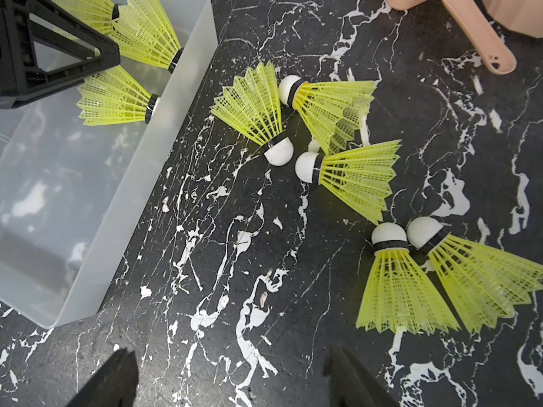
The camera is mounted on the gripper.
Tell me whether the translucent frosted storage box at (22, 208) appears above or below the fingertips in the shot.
above
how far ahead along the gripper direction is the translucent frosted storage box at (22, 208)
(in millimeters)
about 196 millimeters
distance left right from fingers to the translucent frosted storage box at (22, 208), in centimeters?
left: 21.4 centimeters
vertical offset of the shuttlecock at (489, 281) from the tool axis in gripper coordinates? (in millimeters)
down: 51 millimeters
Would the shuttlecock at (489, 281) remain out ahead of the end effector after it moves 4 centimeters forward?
yep
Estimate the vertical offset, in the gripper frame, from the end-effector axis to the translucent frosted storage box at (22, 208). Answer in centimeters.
down: 5.4 centimeters
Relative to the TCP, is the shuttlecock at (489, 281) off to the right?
yep
